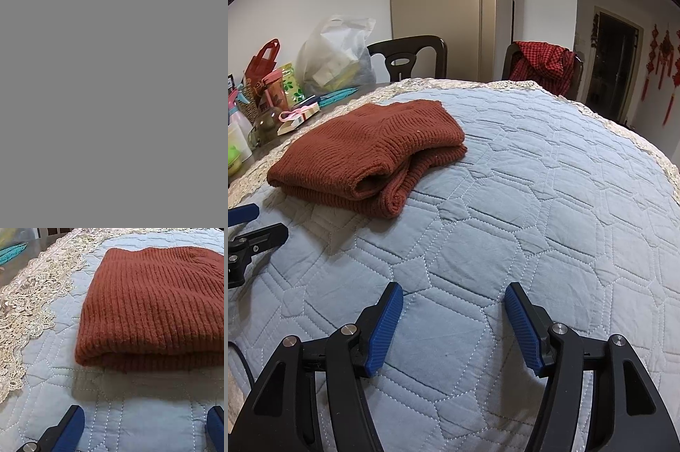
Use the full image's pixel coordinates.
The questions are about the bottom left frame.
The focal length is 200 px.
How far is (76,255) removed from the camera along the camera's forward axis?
1.125 feet

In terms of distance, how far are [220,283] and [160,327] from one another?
85mm

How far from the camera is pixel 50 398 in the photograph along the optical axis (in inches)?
5.11

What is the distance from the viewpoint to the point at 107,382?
135mm

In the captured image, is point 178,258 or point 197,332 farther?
point 178,258

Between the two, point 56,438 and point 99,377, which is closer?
point 56,438

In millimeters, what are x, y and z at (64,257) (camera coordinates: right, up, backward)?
(-97, 158, -350)

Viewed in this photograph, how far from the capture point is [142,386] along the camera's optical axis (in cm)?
13.0

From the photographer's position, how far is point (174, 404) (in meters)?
0.117

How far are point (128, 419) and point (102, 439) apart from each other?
0.021 metres

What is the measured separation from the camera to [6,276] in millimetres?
355

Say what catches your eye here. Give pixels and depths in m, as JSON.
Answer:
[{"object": "light blue quilted cover", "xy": [147, 438], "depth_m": 0.103}, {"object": "rust-brown ribbed knit sweater", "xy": [179, 305], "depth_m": 0.124}]

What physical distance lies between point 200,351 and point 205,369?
0.019 meters

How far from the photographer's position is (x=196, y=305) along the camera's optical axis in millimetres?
122

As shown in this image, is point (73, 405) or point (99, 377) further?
point (99, 377)

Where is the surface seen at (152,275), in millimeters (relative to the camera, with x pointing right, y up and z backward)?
(33, 56, -162)

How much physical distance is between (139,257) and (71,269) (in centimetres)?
11.1

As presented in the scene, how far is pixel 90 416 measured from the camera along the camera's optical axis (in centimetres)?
11.8
